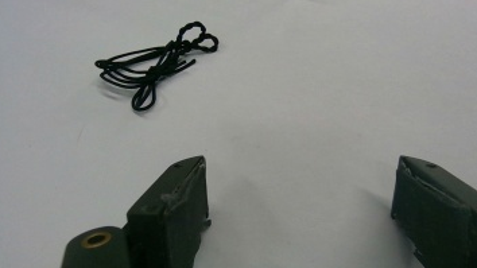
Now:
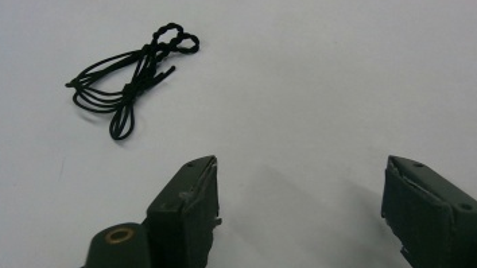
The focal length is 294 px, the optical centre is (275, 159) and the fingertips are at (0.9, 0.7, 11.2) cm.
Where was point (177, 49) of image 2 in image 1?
[198, 47]
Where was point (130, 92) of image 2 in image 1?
[154, 72]
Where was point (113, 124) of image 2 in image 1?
[136, 98]
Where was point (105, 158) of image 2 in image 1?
[124, 126]
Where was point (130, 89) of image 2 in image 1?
[155, 70]
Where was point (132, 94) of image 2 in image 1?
[156, 76]
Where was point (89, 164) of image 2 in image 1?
[108, 130]
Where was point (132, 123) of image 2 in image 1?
[153, 99]
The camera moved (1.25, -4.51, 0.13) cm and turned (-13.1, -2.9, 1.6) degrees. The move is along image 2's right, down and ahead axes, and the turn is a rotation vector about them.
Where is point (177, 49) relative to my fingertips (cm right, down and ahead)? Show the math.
Match in image 1: (198, 47)
Lens distortion: small
Corrected for the turn = (198, 47) rotated by (13.1, 2.9, -1.6) degrees = (201, -34)
Shift in y = -34 − 49 = -83 px
Pixels from centre = -34 − 159 = -193 px
Depth = (focal length × move down − pixels from centre × move ahead) / shift = (294 × (-4.51) − (-193) × 0.13) / (-83) = (-1325.94 − (-25.09)) / (-83) = -1300.85 / (-83) = 15.7 cm
Right of the camera = (x − centre x) × depth / focal length = (177 − 275) × 15.7 / 294 = -5.2 cm
Down from the camera = (y − centre y) × depth / focal length = (49 − 159) × 15.7 / 294 = -5.9 cm
From the fingertips = (right, down, depth) − fingertips = (-5.2, -5.9, 15.7) − (0.9, 0.7, 11.2) = (-6.1, -6.6, 4.5) cm
Between the fingers? no
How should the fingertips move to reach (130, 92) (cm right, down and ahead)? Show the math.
Match in image 1: (154, 72)
Lens distortion: small
Corrected for the turn = (154, 72) rotated by (13.1, 2.9, -1.6) degrees = (157, -1)
Shift in y = -1 − 92 = -93 px
Pixels from centre = -1 − 159 = -160 px
Depth = (focal length × move down − pixels from centre × move ahead) / shift = (294 × (-4.51) − (-160) × 0.13) / (-93) = (-1325.94 − (-20.8)) / (-93) = -1305.14 / (-93) = 14.0 cm
Right of the camera = (x − centre x) × depth / focal length = (130 − 275) × 14.0 / 294 = -6.9 cm
Down from the camera = (y − centre y) × depth / focal length = (92 − 159) × 14.0 / 294 = -3.2 cm
From the fingertips = (right, down, depth) − fingertips = (-6.9, -3.2, 14.0) − (0.9, 0.7, 11.2) = (-7.8, -3.9, 2.8) cm
Between the fingers? no
